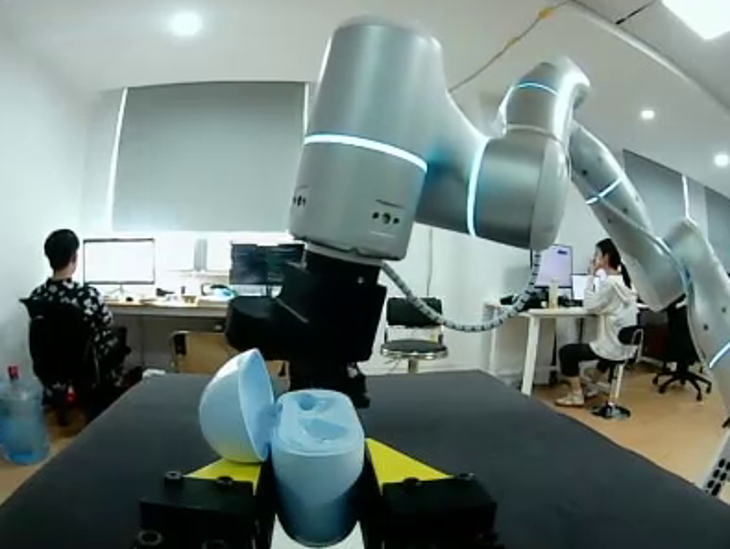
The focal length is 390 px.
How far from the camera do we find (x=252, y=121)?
2.75 meters

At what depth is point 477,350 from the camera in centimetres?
286.2

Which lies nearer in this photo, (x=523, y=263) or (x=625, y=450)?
(x=625, y=450)

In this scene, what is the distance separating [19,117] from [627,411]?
4355 millimetres

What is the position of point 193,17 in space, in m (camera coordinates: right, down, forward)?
(-0.959, -1.564, 1.789)

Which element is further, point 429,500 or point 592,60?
point 592,60

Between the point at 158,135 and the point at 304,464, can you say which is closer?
the point at 304,464

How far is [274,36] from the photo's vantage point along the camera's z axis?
6.996 ft

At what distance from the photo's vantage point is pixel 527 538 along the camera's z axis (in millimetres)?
240

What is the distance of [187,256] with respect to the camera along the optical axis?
260.7 cm

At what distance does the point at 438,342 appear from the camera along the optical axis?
2.06m

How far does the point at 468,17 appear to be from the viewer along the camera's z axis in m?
1.88

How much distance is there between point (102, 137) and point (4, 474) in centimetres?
256.5

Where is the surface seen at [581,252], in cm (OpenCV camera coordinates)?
(196.3, -22.1, 313.4)

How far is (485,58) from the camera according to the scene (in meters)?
2.33

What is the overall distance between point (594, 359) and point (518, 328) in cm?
66.1

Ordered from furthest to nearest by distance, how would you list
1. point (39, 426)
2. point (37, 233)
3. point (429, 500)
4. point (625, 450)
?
point (37, 233) > point (39, 426) > point (625, 450) > point (429, 500)

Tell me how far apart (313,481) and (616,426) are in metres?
2.56

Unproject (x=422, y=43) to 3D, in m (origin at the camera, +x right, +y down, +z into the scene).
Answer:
(0.048, -0.173, 0.254)

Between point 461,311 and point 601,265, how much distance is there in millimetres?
1136

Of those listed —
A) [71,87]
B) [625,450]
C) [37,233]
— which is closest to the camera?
[625,450]

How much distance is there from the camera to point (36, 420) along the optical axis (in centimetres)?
123.4

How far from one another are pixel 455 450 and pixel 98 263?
2776 millimetres
